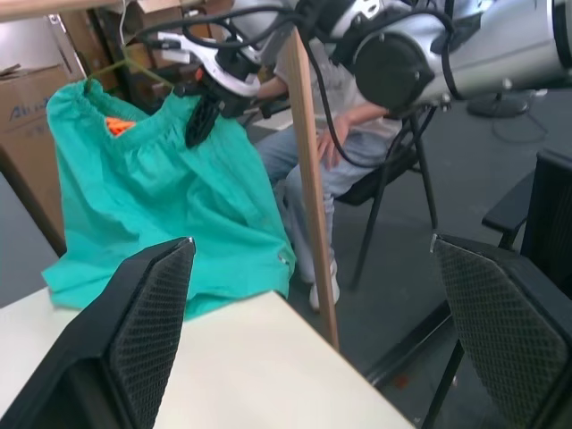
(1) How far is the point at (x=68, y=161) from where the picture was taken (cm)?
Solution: 42.9 cm
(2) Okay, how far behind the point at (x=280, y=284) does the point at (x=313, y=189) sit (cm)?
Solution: 36.8 cm
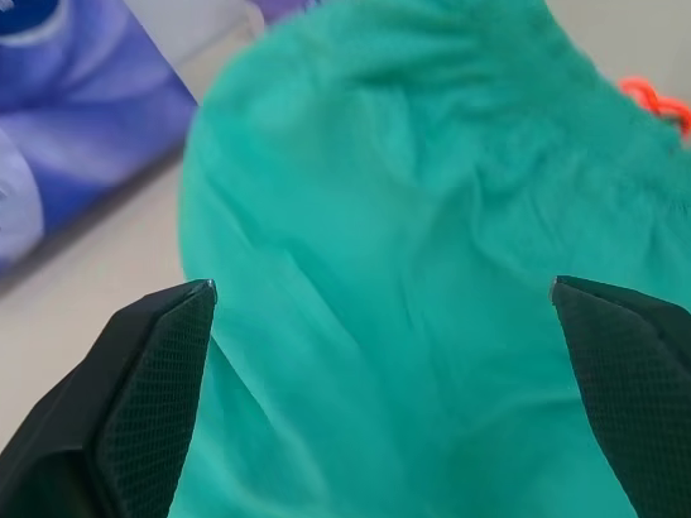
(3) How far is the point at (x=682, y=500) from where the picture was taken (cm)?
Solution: 6.6 cm
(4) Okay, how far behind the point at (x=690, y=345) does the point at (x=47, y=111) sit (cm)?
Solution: 31.3 cm
